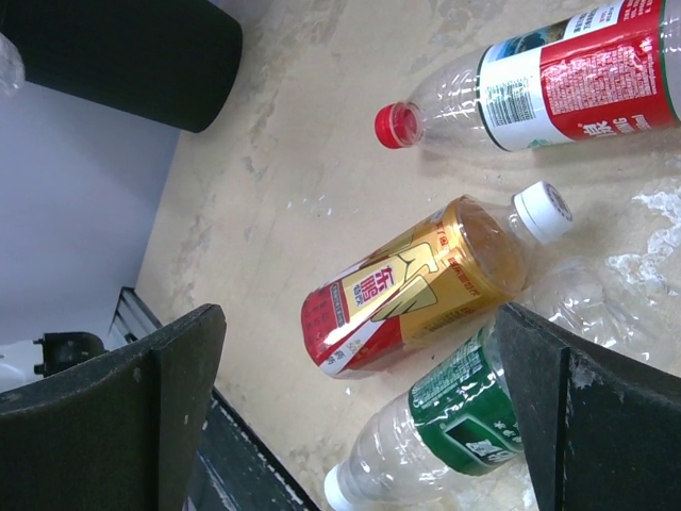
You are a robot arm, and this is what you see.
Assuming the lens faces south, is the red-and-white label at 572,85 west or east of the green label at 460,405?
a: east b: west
b: west
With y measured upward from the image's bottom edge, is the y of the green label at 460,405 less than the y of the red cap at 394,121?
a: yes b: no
a: yes
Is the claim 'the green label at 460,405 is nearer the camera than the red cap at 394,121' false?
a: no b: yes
a: no
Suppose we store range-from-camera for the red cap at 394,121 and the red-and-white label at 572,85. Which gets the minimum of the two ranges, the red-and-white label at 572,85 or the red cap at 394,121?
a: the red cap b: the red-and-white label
b: the red-and-white label
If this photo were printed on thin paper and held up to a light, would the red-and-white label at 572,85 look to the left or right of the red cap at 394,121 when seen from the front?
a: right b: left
a: right
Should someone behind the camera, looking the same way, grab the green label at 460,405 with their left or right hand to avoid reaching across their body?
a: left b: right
b: right
